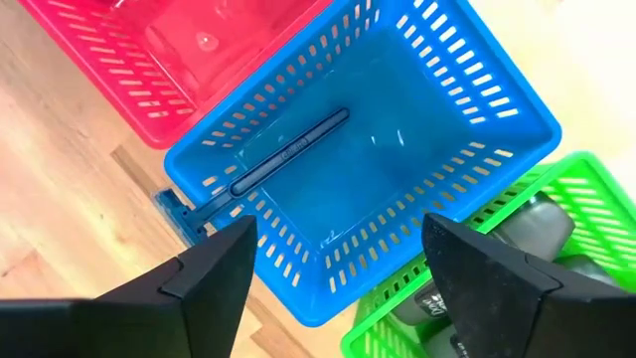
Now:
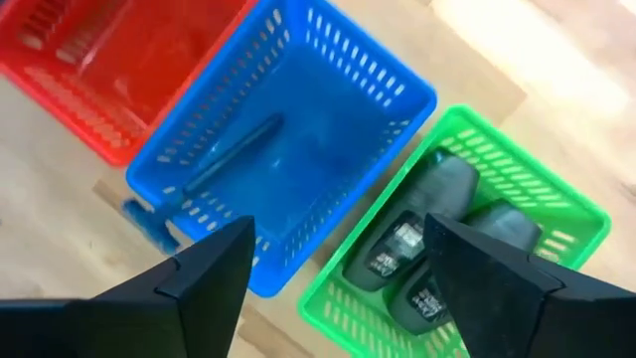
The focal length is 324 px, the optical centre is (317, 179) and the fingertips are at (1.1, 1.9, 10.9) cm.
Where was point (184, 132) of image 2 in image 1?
[237, 114]
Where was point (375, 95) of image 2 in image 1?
[463, 109]
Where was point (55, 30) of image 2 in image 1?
out of view
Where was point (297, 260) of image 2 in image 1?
[353, 294]
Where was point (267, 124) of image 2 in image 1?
[334, 119]
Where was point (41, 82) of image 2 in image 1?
[65, 17]
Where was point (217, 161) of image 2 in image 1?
[273, 157]
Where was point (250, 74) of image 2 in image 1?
[326, 54]
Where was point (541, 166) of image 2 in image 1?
out of view
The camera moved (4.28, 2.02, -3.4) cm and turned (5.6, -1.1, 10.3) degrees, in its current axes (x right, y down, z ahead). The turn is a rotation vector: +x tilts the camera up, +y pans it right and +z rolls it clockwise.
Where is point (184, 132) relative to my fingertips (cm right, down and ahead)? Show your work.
In image 1: (237, 114)
Lens distortion: small
Corrected for the turn = (237, 114) rotated by (-5.6, 1.1, -10.3) degrees = (237, 161)
Shift in x = 237 − 184 = 53 px
Pixels from centre = 237 − 317 = -80 px
Depth = (focal length × move right − pixels from centre × move ahead) ÷ shift = (324 × 4.28 − (-80) × (-3.4)) ÷ 53 = (1386.72 − 272) ÷ 53 = 1114.72 ÷ 53 = 21.0 cm
Right of the camera = (x − centre x) × depth ÷ focal length = (184 − 317) × 21.0 ÷ 324 = -8.6 cm
Down from the camera = (y − centre y) × depth ÷ focal length = (132 − 179) × 21.0 ÷ 324 = -3.0 cm
Offset = (right, down, depth) − fingertips = (-8.6, -3.0, 21.0) − (1.1, 1.9, 10.9) = (-9.7, -4.9, 10.1) cm
Between the fingers? no
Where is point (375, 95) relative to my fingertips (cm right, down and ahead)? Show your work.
In image 1: (463, 109)
Lens distortion: small
Corrected for the turn = (463, 109) rotated by (-5.6, 1.1, -10.3) degrees = (456, 116)
Shift in x = 456 − 375 = 81 px
Pixels from centre = 456 − 317 = 139 px
Depth = (focal length × move right − pixels from centre × move ahead) ÷ shift = (324 × 4.28 − 139 × (-3.4)) ÷ 81 = (1386.72 − (-472.6)) ÷ 81 = 1859.32 ÷ 81 = 23.0 cm
Right of the camera = (x − centre x) × depth ÷ focal length = (375 − 317) × 23.0 ÷ 324 = 4.1 cm
Down from the camera = (y − centre y) × depth ÷ focal length = (95 − 179) × 23.0 ÷ 324 = -6.0 cm
Offset = (right, down, depth) − fingertips = (4.1, -6.0, 23.0) − (1.1, 1.9, 10.9) = (3.0, -7.9, 12.1) cm
Between the fingers? no
